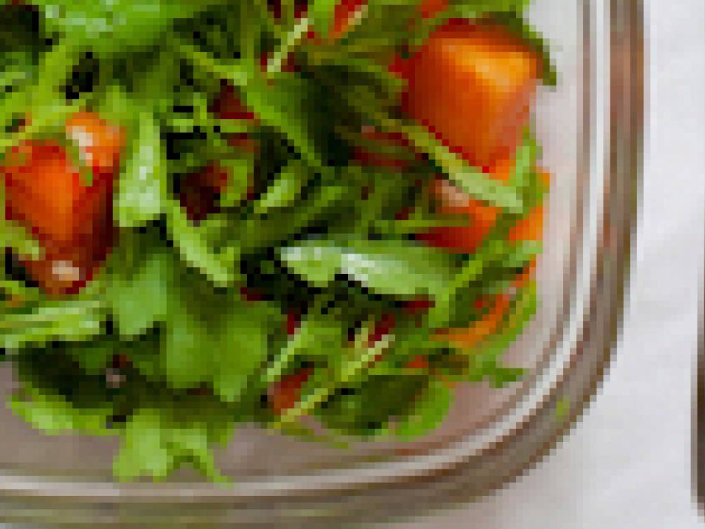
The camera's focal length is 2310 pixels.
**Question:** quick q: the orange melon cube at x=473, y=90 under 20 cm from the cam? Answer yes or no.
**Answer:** No

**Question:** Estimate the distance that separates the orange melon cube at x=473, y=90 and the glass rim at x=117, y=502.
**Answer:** ~12.2 cm

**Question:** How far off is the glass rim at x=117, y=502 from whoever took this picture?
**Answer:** ~51.0 cm

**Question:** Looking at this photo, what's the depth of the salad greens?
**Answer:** ~47.4 cm

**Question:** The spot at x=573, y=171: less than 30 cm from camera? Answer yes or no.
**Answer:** No

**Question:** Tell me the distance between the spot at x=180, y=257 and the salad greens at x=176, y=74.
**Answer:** ~3.7 cm

